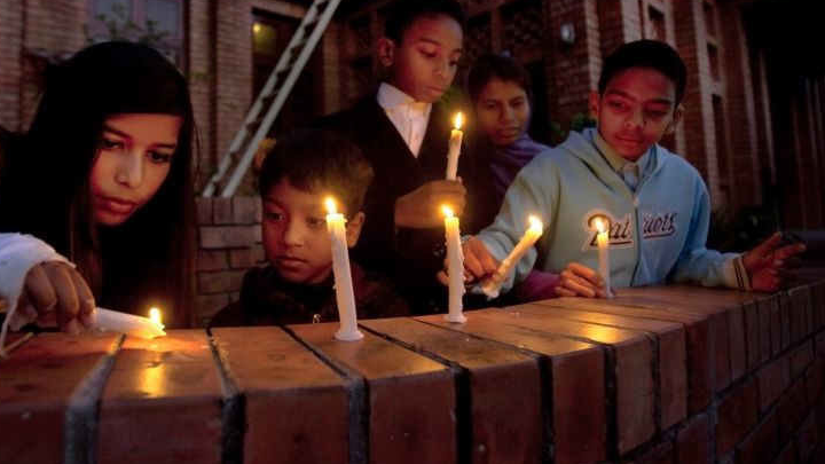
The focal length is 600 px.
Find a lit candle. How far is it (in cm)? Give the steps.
Pixel: (342, 274)
Edge pixels: (330, 196), (351, 340)
Size in pixels = sqrt((351 - 330)^2 + (340 - 196)^2) = 146 px
True size: about 13.7 cm
Depth = focal length * true size / size in pixels = 600 * 13.7 / 146 = 56.3 cm
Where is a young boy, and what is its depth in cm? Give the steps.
Pixel: (622, 195)
Edge pixels: (466, 243), (801, 245)
Size in pixels = sqrt((801 - 466)^2 + (245 - 243)^2) = 335 px
True size: about 57.4 cm
Depth = focal length * true size / size in pixels = 600 * 57.4 / 335 = 102.8 cm
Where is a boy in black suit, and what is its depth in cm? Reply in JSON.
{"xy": [415, 150], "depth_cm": 131.8}
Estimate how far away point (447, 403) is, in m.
0.42
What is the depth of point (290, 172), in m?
1.03
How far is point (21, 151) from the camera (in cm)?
88.1
